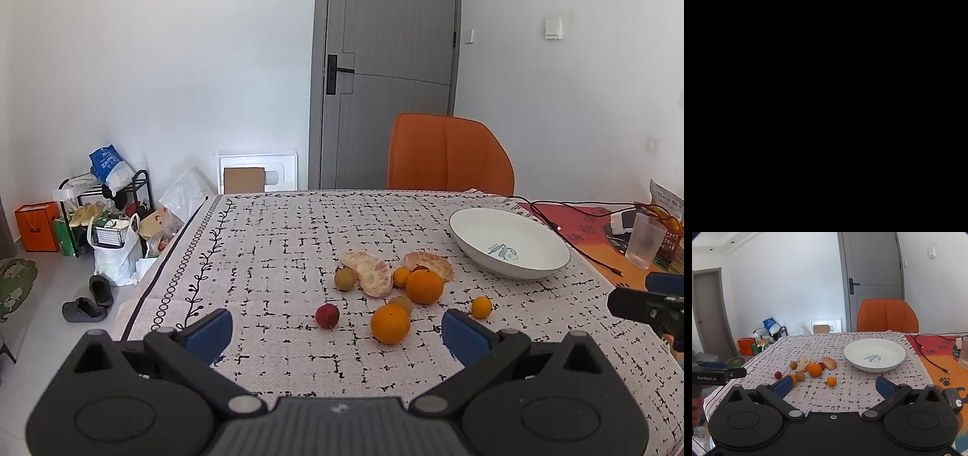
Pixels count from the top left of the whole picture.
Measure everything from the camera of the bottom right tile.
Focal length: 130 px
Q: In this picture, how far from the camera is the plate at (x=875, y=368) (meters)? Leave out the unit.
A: 0.312
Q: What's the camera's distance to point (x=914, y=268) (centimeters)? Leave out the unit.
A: 106.0
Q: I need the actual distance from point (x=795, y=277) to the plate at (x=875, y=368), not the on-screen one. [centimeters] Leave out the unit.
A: 191.3
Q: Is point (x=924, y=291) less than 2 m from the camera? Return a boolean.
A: True
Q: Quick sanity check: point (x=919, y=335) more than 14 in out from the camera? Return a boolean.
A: True
